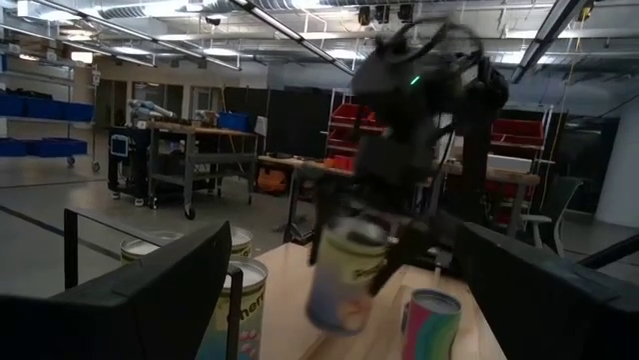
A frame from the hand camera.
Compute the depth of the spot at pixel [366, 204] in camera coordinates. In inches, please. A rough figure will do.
Around 13 in.
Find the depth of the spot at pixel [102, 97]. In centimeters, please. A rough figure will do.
The depth is 496 cm.
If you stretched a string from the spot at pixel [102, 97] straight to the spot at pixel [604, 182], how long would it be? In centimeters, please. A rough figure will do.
Straight line: 730 cm.
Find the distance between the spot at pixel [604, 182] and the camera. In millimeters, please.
Its depth is about 4237 mm.
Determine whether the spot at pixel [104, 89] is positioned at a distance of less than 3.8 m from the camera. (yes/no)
no
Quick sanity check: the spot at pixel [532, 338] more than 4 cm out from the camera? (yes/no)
yes
